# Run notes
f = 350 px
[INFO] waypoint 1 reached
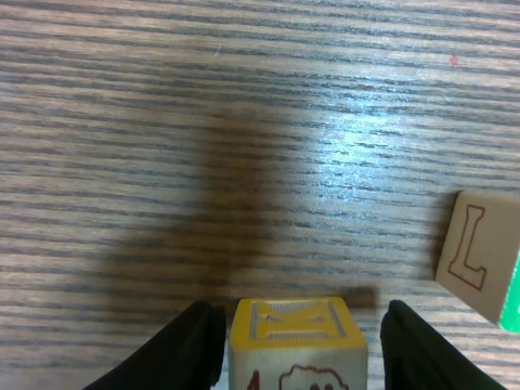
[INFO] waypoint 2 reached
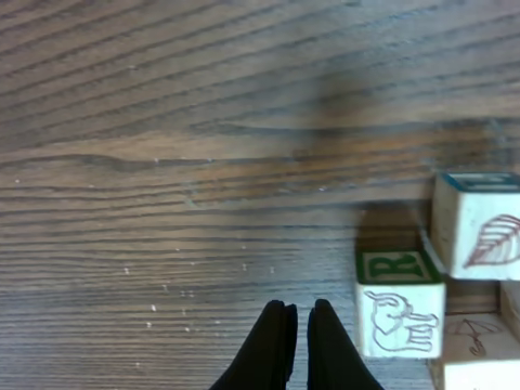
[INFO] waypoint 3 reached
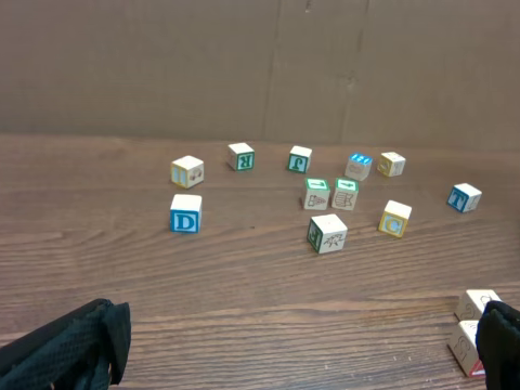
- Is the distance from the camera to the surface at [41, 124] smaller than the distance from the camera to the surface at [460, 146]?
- Yes
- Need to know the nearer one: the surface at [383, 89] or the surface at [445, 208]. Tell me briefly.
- Going with the surface at [445, 208].
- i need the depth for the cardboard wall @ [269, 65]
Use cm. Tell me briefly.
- About 57.6 cm.
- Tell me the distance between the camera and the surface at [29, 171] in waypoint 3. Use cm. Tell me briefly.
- Roughly 47.1 cm.
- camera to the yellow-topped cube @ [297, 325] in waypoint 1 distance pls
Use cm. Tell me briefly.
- Roughly 8.5 cm.
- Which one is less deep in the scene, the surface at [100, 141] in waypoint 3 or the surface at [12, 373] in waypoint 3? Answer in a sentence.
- It looks like the surface at [12, 373] in waypoint 3 is nearer.
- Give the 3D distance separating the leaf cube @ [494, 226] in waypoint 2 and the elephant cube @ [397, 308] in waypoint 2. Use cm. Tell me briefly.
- I'd say 4.2 cm.
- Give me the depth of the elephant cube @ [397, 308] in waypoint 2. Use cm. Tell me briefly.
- 12.0 cm from the camera.
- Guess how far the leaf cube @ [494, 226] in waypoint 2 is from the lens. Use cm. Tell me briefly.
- The leaf cube @ [494, 226] in waypoint 2 sits about 10.5 cm away.
